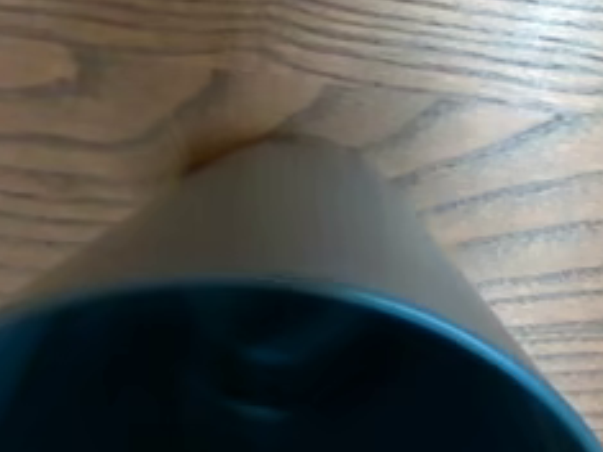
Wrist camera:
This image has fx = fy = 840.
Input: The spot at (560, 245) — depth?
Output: Roughly 9.4 in.
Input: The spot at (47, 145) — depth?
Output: Roughly 9.7 in.
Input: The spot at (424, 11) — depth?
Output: Roughly 9.0 in.
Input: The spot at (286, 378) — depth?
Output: Roughly 9.5 in.
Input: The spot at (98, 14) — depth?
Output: Roughly 9.3 in.
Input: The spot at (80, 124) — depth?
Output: Roughly 9.7 in.
